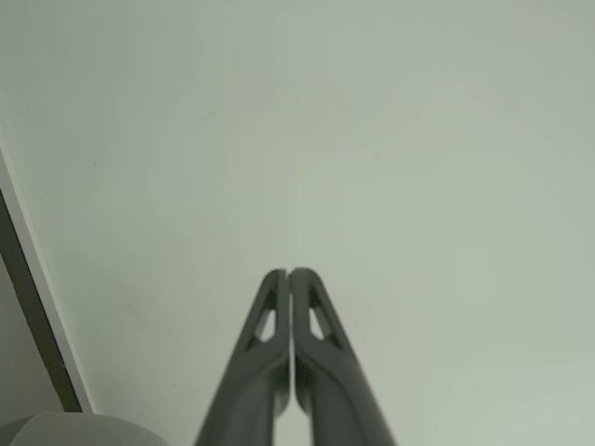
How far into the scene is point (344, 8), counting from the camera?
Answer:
56.6 cm
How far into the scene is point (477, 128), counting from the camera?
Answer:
64.0 cm
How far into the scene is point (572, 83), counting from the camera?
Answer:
61.2 cm
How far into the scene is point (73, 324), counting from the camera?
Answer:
81.6 cm
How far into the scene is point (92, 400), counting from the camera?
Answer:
92.1 cm
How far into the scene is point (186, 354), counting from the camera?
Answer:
84.7 cm
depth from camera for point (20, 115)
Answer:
62.7 cm
